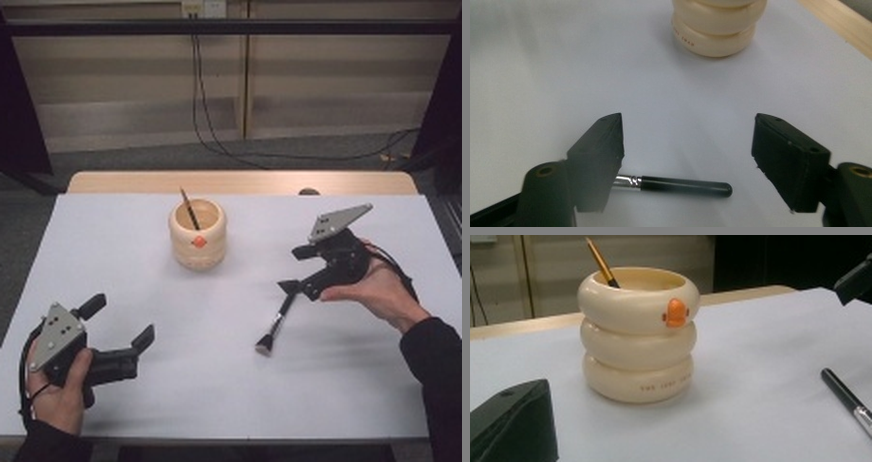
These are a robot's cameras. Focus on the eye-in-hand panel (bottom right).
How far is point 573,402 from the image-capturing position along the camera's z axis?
30.2cm

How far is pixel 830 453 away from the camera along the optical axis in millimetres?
258

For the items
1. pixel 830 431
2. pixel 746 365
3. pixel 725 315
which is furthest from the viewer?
pixel 725 315

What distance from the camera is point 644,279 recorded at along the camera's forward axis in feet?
1.108

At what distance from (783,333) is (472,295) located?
1241 millimetres

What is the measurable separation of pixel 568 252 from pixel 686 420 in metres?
1.368

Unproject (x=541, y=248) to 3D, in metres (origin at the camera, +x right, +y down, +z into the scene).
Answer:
(-0.510, -0.395, 1.436)

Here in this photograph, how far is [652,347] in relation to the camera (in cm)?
27.6

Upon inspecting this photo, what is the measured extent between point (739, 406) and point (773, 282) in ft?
4.443

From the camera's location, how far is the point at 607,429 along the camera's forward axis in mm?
272

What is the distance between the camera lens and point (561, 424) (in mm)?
275

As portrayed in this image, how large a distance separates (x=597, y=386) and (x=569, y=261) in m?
1.326

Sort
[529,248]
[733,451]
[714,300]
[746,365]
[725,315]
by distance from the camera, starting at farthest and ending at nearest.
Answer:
[529,248] → [714,300] → [725,315] → [746,365] → [733,451]

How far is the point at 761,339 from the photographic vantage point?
447mm

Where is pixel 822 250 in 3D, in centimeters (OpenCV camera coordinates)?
(56.9, -36.7, 130.6)

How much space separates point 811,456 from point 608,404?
16.9cm

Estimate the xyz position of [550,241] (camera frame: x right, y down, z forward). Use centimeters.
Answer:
(-48.0, -42.9, 144.2)

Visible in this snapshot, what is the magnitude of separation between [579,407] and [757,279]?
1.435 metres

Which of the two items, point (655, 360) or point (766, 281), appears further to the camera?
point (766, 281)

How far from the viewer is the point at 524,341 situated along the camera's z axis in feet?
1.328

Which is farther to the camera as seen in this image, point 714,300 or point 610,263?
point 610,263

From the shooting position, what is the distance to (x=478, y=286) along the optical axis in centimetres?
133.2

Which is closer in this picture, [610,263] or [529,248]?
[529,248]
